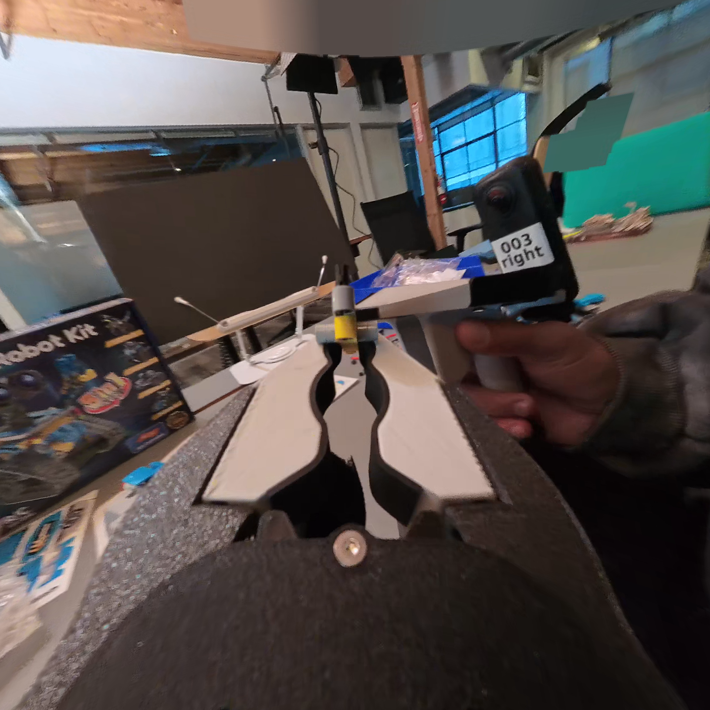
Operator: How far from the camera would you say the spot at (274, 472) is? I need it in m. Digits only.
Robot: 0.068
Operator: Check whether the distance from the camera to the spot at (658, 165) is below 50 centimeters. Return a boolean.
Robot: false
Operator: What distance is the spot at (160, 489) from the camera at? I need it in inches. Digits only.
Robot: 2.5
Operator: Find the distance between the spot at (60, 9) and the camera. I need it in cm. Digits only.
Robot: 260.1
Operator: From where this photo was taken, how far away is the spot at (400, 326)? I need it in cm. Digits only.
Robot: 18.8
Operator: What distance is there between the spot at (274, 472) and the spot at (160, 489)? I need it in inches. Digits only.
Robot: 1.0
